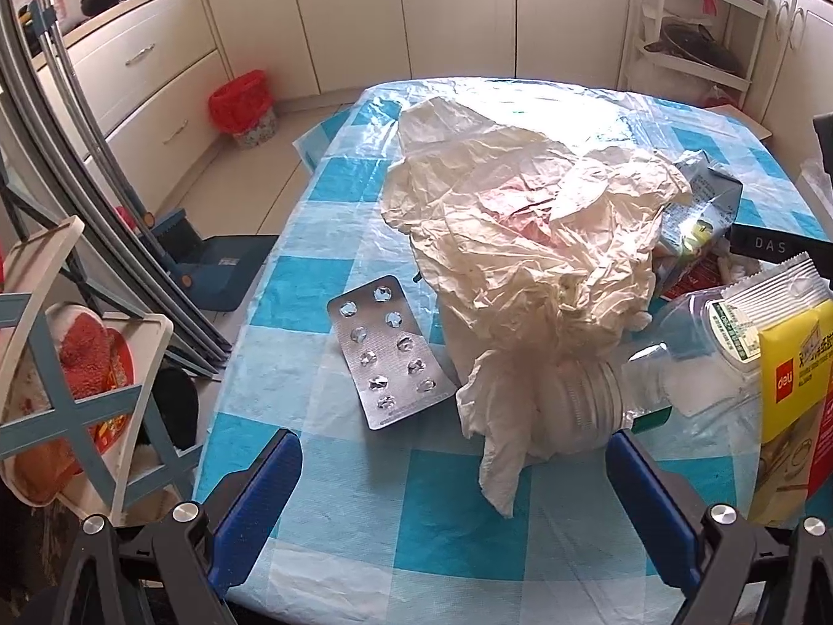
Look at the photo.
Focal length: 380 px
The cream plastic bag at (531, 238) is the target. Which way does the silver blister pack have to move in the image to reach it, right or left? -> Right.
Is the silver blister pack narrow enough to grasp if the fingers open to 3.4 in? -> Yes.
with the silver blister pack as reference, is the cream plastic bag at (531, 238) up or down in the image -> Up.
